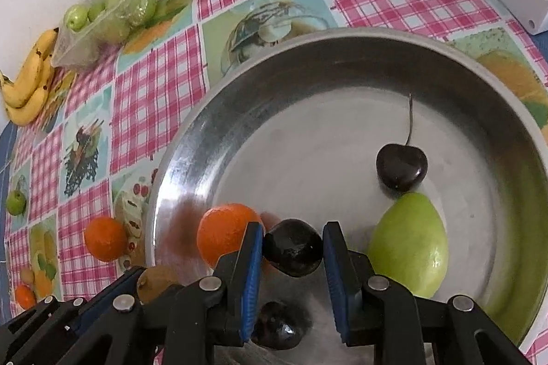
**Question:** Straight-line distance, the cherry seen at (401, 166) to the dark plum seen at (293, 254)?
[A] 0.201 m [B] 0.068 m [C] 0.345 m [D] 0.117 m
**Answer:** B

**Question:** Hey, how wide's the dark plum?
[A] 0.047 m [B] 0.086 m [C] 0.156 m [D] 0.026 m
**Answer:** D

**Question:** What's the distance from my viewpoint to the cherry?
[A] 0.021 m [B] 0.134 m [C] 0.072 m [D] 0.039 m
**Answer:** B

